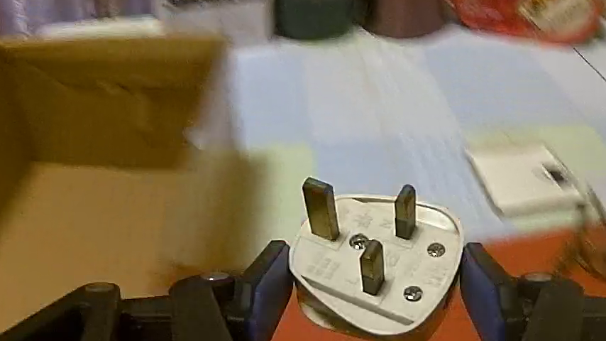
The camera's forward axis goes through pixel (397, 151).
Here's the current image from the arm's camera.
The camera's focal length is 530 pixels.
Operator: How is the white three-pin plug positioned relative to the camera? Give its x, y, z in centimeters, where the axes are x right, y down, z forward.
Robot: -0.1, 3.6, 13.1
